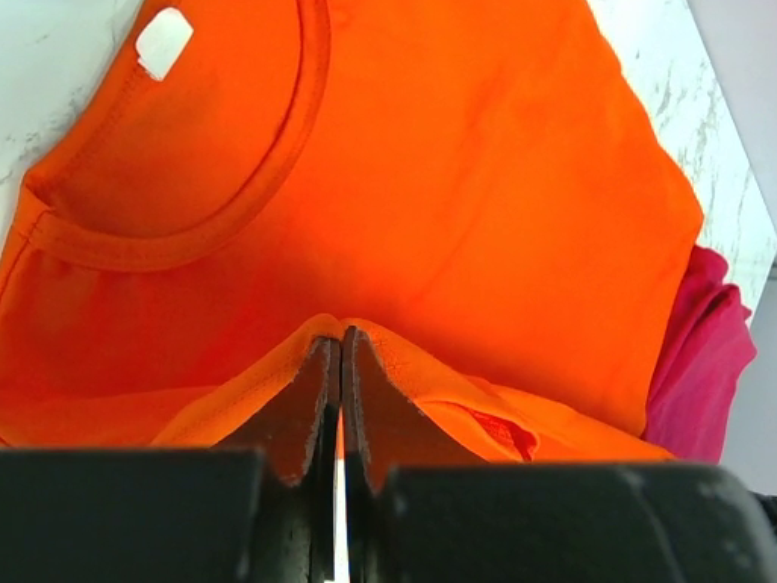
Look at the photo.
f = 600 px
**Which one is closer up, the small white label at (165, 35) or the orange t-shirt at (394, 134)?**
Pretty sure it's the small white label.

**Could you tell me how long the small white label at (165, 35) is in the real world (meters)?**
Around 0.028 metres, longest side.

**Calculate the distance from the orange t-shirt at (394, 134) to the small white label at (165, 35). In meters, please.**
They're about 0.133 metres apart.

